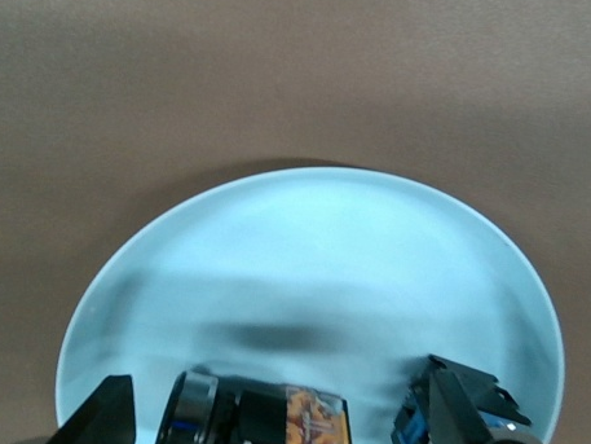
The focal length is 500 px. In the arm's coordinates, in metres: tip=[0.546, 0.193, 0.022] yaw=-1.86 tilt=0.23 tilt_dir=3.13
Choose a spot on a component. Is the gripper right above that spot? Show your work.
Component: at (277, 439)
Going straight down, the gripper lands at: (284, 331)
Gap right in the picture ≈ -0.003 m
Gap up in the picture ≈ -0.020 m
Picture right, in the arm's axes = (cos(yaw), sin(yaw)) = (cos(-1.86), sin(-1.86)) = (-0.285, -0.958)
Picture up, in the arm's axes = (-sin(yaw), cos(yaw)) = (0.958, -0.285)
Move = gap right × picture right + gap up × picture up = -0.003 × (-0.285, -0.958) + (-0.020) × (0.958, -0.285) = (-0.018, 0.009) m
Goal = tip + move = (0.546, 0.193) + (-0.018, 0.009) = (0.528, 0.202) m
Distance to move = √((-0.018)² + 0.009²) = 0.02012 m
Lined up (within 0.02 m)? 0.02012 ≥ 0.02, so no
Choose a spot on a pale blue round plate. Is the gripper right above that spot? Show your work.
Pale blue round plate: at (322, 278)
Going straight down, the gripper lands at: (284, 331)
Gap right in the picture ≈ 0.016 m
Gap up in the picture ≈ 0.021 m
Picture right, in the arm's axes = (cos(yaw), sin(yaw)) = (cos(-1.86), sin(-1.86)) = (-0.285, -0.958)
Picture up, in the arm's axes = (-sin(yaw), cos(yaw)) = (0.958, -0.285)
Move = gap right × picture right + gap up × picture up = 0.016 × (-0.285, -0.958) + 0.021 × (0.958, -0.285) = (0.016, -0.021) m
Goal = tip + move = (0.546, 0.193) + (0.016, -0.021) = (0.562, 0.172) m
Distance to move = √(0.016² + (-0.021)²) = 0.026 m
Lined up (within 0.02 m)? 0.026 ≥ 0.02, so no
